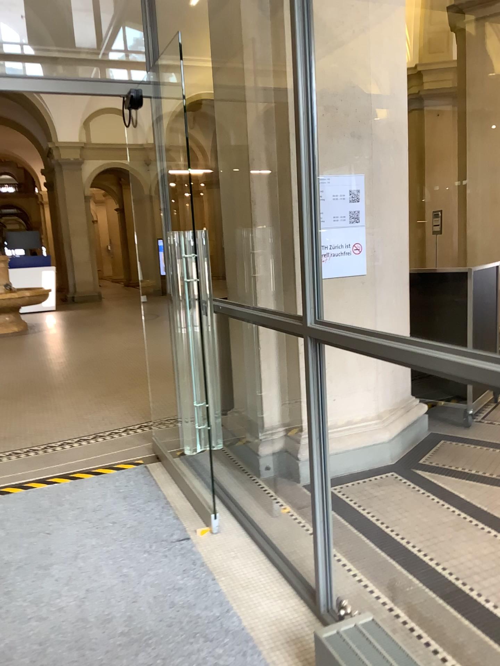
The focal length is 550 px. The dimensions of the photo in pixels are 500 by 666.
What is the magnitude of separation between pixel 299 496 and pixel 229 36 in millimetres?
2807

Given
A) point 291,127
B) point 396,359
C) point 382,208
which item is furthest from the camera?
point 382,208

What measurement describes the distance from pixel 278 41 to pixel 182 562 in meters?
2.77

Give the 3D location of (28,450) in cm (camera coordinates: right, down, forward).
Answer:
(-166, 89, 413)

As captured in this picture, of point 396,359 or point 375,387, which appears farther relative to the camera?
point 375,387

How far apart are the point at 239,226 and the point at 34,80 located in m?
1.48

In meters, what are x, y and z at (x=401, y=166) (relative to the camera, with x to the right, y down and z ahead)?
(0.97, -1.07, 3.58)

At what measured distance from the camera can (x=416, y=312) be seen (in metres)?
4.27

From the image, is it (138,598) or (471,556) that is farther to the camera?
(471,556)

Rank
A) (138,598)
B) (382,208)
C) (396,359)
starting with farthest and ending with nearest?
(382,208)
(138,598)
(396,359)

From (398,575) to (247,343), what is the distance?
1.61 meters

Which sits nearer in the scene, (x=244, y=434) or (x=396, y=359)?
(x=396, y=359)

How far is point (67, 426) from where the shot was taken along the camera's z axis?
4586mm

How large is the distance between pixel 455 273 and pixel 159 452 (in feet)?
8.35

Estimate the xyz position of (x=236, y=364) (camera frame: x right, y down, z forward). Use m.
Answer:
(-0.10, 0.23, 3.78)

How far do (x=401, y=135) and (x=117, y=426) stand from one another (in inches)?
122

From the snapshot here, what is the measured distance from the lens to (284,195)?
10.7 ft

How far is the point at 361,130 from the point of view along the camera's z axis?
3.39 metres

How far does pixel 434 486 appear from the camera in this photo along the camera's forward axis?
320 centimetres

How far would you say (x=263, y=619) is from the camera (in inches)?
84.1

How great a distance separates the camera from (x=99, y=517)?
3059mm

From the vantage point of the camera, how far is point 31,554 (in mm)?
2715

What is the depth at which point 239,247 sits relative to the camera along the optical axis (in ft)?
11.7
